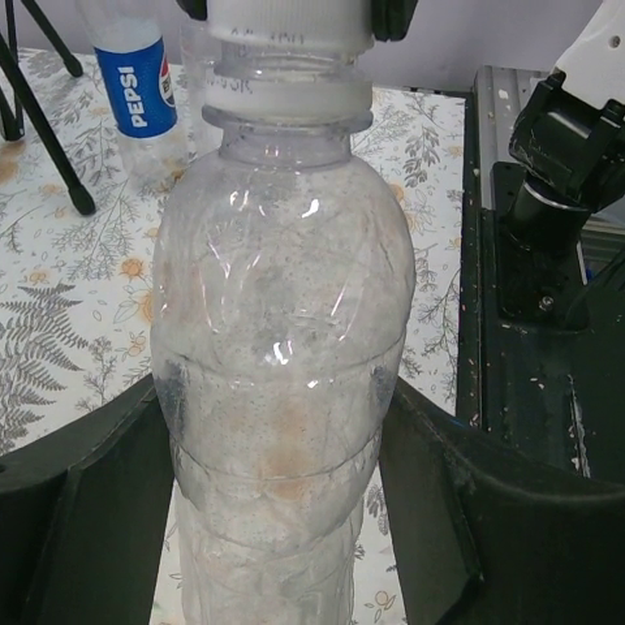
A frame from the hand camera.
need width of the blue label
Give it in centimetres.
roughly 5.3 cm
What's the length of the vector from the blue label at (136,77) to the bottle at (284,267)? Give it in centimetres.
roughly 38.1 cm
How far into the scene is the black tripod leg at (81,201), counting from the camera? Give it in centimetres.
roughly 47.5 cm
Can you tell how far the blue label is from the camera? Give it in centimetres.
roughly 40.6 cm
